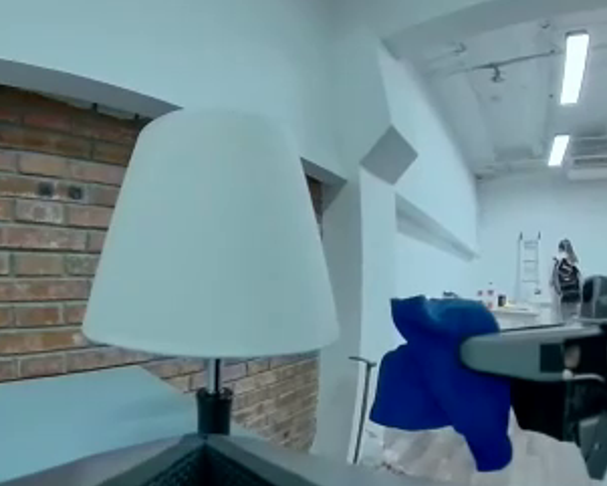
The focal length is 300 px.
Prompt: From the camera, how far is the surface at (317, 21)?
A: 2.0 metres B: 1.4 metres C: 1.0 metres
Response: B: 1.4 metres

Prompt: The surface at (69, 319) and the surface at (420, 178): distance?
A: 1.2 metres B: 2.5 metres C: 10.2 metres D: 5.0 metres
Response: B: 2.5 metres

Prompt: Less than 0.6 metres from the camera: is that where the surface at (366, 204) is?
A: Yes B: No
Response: B: No

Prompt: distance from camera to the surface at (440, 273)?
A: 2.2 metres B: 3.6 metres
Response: B: 3.6 metres

